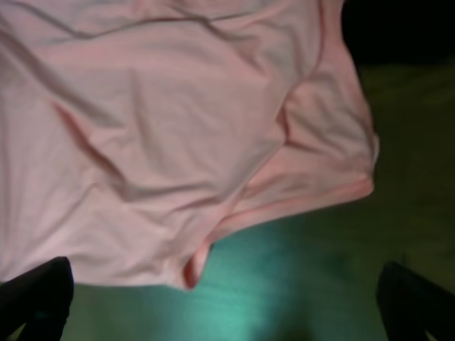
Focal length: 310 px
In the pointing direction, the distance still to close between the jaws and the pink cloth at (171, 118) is 34.2 cm.
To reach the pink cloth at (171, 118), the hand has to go left.
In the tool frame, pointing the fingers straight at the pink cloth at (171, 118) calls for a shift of 7.5 cm to the left and 4.1 cm down.
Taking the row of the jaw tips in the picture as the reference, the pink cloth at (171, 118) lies above it.
